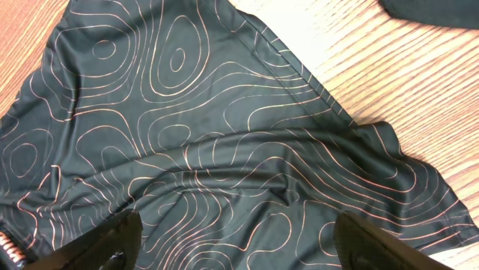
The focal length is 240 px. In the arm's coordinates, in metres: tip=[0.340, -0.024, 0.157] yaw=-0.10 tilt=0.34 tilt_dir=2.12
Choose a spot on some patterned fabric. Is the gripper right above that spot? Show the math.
Patterned fabric: pixel (174, 122)
Where the gripper would land: (270, 142)
Gap right in the image: about -0.110 m
Gap up in the image: about 0.018 m
Image right, in the arm's axes = (cos(yaw), sin(yaw)) = (cos(-0.10), sin(-0.10)) = (0.995, -0.100)
Image up, in the arm's axes = (-sin(yaw), cos(yaw)) = (0.100, 0.995)
Move = gap right * image right + gap up * image up = -0.110 * (0.995, -0.100) + 0.018 * (0.100, 0.995) = (-0.108, 0.029) m
Target = tip + move = (0.340, -0.024) + (-0.108, 0.029) = (0.232, 0.005) m
Length of the move = sqrt((-0.108)^2 + 0.029^2) = 0.112 m
Lined up (within 0.02 m)? 0.112 >= 0.02, so no
